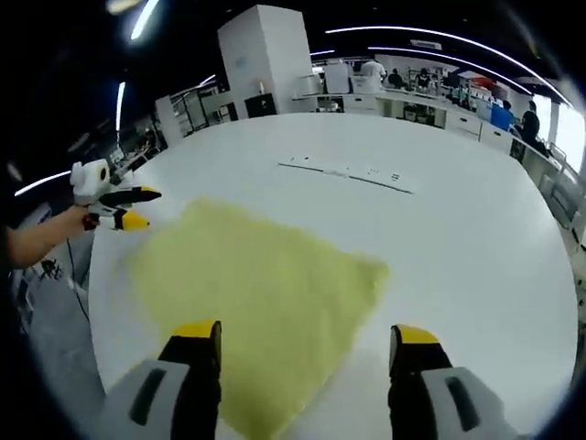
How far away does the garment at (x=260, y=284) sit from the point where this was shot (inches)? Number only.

7.8

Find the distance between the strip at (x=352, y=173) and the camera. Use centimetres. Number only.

34.3

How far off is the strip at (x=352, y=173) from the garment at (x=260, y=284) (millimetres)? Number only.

263

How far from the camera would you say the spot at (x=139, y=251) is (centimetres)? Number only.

27.9

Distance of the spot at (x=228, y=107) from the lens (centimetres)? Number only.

252.4

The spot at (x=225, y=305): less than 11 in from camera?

yes

